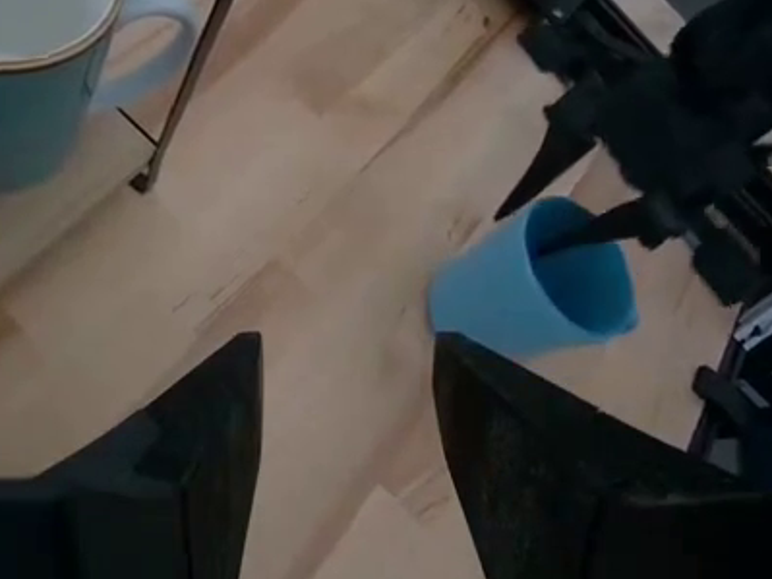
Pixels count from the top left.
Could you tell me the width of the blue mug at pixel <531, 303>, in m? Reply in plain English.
It's about 0.079 meters across.
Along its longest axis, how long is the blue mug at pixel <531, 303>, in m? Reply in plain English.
Around 0.119 meters long.
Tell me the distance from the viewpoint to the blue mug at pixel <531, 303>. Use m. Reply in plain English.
The camera is 0.338 meters from the blue mug at pixel <531, 303>.
